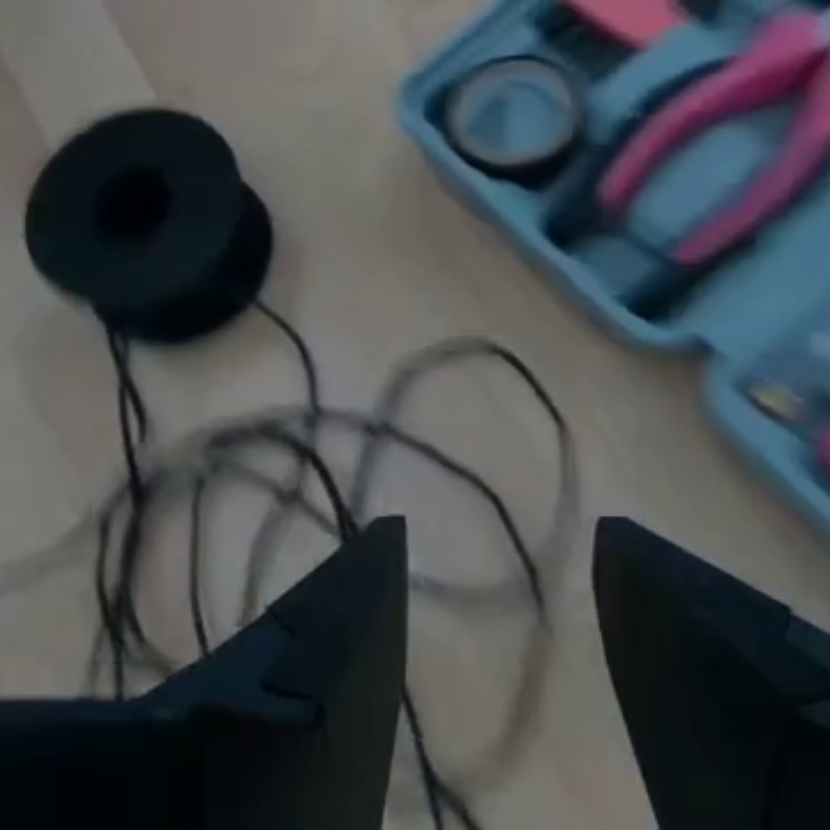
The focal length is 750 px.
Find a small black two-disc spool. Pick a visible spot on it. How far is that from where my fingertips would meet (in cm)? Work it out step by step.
Where the fingertips would meet: at (501, 545), depth ≈ 10.9 cm
Small black two-disc spool: at (144, 215), depth ≈ 22.7 cm
Ahead = object depth − fingertip depth = 22.7 − 10.9 = 11.8 cm
Right of the fingertips ≈ -9.7 cm
Down from the fingertips ≈ -8.0 cm
Distance = √(ahead² + right² + down²) = √(11.8² + (-9.7)² + (-8.0)²) = 17.2 cm
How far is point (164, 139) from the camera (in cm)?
22.5
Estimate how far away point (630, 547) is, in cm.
9.2
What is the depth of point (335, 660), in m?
0.064
